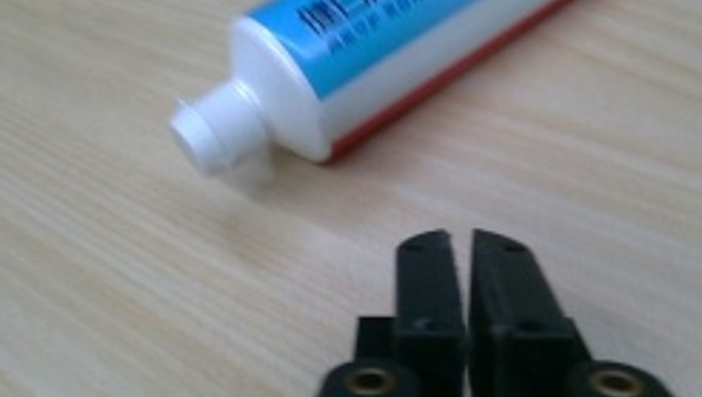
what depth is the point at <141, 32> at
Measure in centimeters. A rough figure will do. About 20cm.
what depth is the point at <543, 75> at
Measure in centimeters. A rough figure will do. About 17cm.
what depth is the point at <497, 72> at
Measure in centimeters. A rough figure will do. About 17cm.
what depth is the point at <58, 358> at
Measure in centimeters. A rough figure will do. About 14cm.
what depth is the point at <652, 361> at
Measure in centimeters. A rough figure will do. About 12cm.
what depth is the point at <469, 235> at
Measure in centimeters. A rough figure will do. About 14cm.
